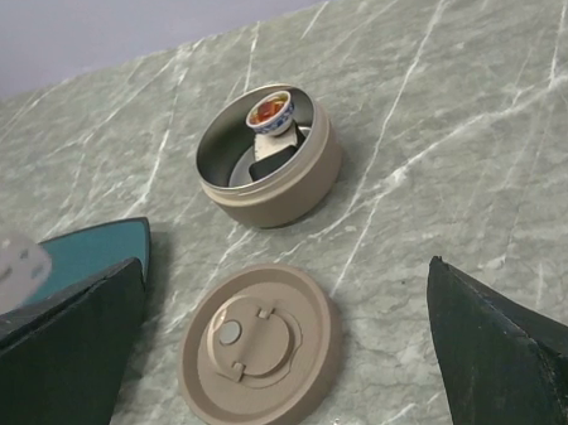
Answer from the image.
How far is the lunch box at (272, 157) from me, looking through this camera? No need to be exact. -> 39 cm
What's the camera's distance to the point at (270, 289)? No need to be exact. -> 35 cm
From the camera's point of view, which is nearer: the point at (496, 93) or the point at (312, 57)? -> The point at (496, 93)
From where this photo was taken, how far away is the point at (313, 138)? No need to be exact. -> 36 cm
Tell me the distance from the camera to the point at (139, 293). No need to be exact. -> 15 cm
